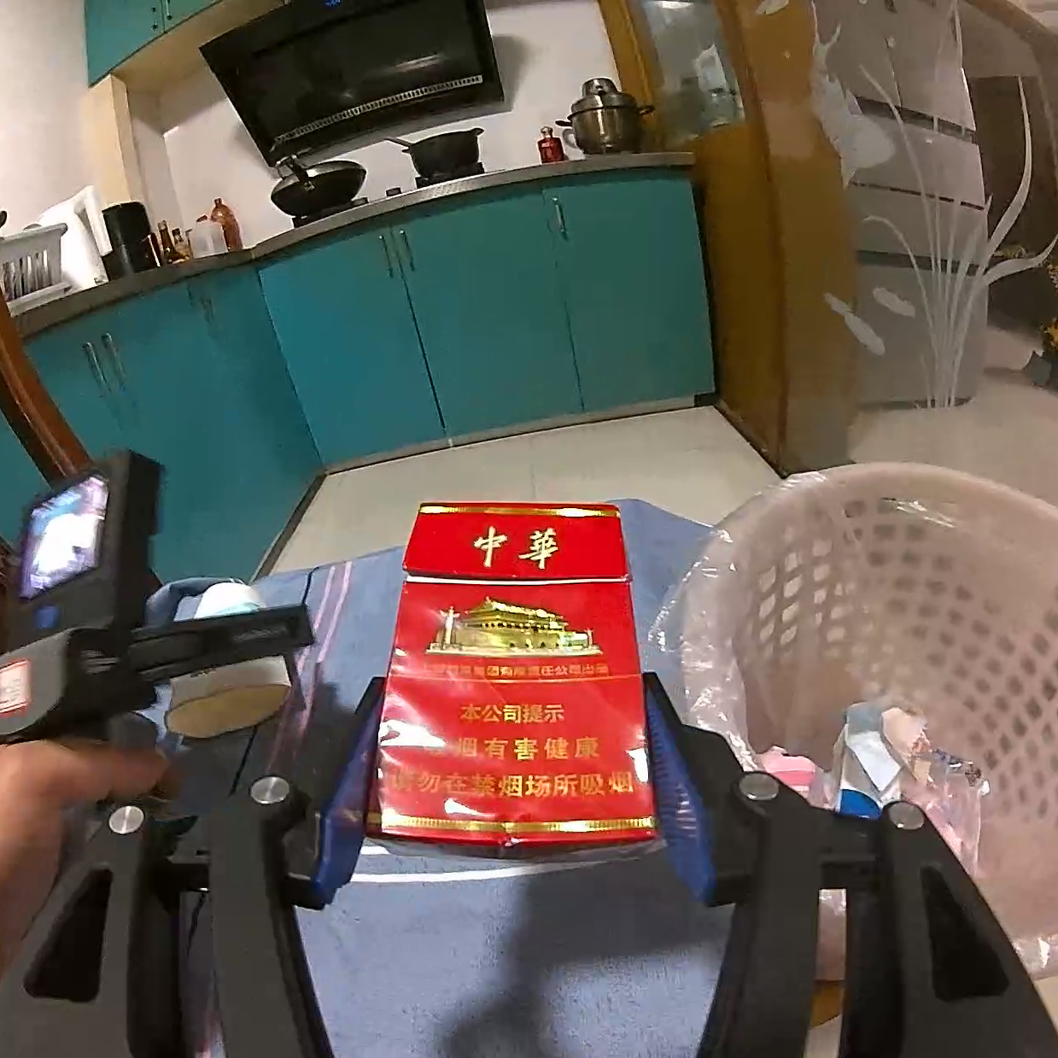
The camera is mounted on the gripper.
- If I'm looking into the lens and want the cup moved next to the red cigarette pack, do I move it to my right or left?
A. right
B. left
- B.
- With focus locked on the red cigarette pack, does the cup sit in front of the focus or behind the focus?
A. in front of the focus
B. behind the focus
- B.
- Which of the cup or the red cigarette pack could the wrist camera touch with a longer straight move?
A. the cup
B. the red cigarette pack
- A.
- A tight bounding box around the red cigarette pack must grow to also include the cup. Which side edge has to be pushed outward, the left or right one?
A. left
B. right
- A.
